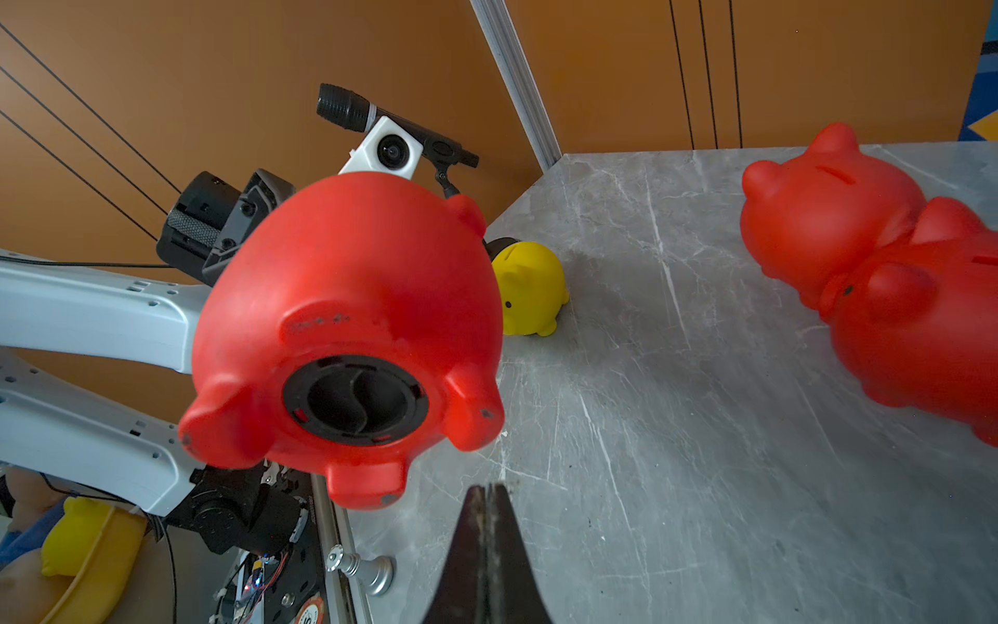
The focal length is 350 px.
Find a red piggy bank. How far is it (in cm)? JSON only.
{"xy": [348, 341], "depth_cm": 9.1}
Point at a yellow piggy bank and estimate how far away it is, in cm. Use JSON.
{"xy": [528, 267], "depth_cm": 41.5}
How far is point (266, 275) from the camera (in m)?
0.095
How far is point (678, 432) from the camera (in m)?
0.299
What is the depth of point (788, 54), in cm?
41.4
